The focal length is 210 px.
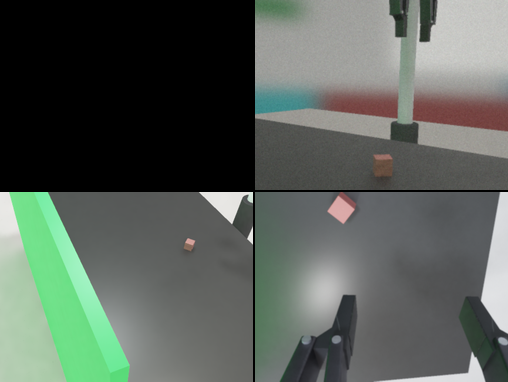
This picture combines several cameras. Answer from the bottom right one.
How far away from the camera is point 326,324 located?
493 mm

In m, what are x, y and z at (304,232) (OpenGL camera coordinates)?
(-0.132, 0.093, -0.356)

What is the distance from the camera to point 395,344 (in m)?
0.541

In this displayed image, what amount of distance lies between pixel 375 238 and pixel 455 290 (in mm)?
202

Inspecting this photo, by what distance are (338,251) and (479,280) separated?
284 mm

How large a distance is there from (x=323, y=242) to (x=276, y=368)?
0.443 meters

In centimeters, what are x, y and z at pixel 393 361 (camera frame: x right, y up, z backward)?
(3.2, -21.0, -58.7)

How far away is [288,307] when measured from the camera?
0.459 m

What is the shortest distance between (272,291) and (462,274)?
38.9 cm

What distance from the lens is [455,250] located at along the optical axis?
380 millimetres

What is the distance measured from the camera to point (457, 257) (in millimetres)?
388

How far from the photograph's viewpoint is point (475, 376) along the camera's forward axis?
1.815m

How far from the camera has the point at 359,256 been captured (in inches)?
15.11

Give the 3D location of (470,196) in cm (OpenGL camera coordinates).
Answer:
(13.8, 14.0, -32.4)

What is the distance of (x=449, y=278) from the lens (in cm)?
41.6

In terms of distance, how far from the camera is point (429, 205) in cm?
33.1
